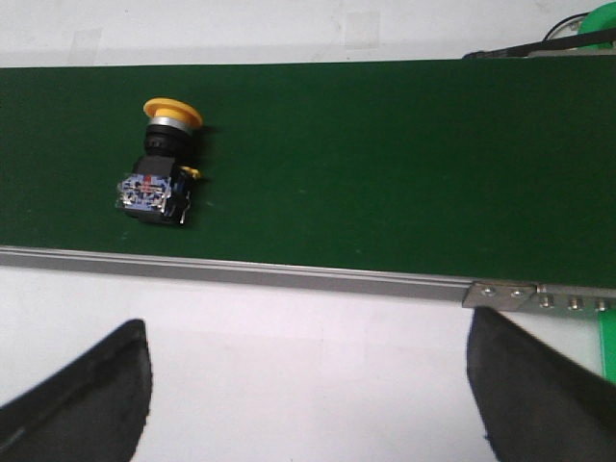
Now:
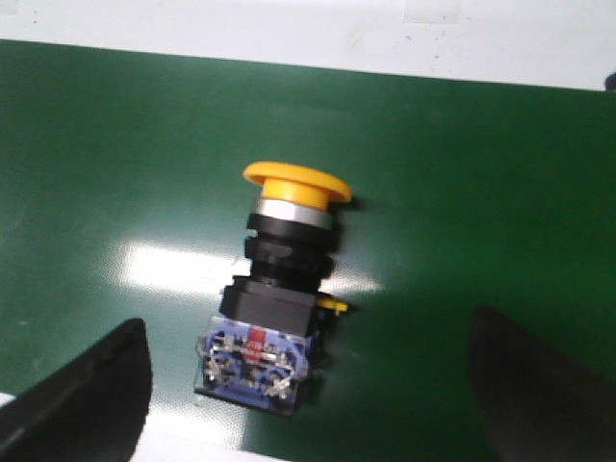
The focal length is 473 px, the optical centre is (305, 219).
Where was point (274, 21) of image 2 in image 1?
[263, 55]
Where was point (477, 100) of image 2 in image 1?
[375, 72]
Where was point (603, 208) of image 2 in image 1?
[444, 118]
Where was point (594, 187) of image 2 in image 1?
[439, 109]
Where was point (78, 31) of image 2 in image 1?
hidden
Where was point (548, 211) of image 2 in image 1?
[415, 123]
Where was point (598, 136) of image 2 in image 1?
[440, 83]
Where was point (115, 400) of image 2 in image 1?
on the gripper
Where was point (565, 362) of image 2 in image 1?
on the gripper
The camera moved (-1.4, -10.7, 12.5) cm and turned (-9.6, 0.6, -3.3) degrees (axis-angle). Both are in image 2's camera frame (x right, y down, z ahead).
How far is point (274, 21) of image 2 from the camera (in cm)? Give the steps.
Match in image 1: (263, 55)
Lens distortion: small
Without the rotation = (263, 55) rotated by (9.6, -0.6, 3.3) degrees = (267, -43)
Shift in y = -43 - 21 = -64 px
Pixels from centre = -43 - 219 = -262 px
Depth = (focal length * move down - pixels from centre * move ahead) / shift = (473 * (-10.7) - (-262) * 12.5) / (-64) = (-5061.1 - (-3275)) / (-64) = -1786.1 / (-64) = 27.9 cm
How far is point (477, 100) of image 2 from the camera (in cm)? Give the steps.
Match in image 1: (375, 72)
Lens distortion: small
Without the rotation = (375, 72) rotated by (9.6, -0.6, 3.3) degrees = (386, -16)
Shift in y = -16 - 100 = -116 px
Pixels from centre = -16 - 219 = -235 px
Depth = (focal length * move down - pixels from centre * move ahead) / shift = (473 * (-10.7) - (-235) * 12.5) / (-116) = (-5061.1 - (-2937.5)) / (-116) = -2123.6 / (-116) = 18.3 cm
